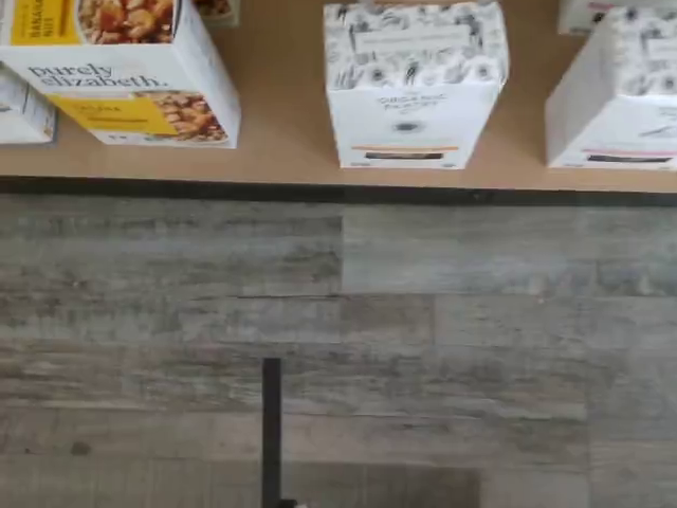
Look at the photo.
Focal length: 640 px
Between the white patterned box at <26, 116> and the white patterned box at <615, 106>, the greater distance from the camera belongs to the white patterned box at <26, 116>.
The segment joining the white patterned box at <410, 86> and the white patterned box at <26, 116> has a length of 36.8 centimetres.
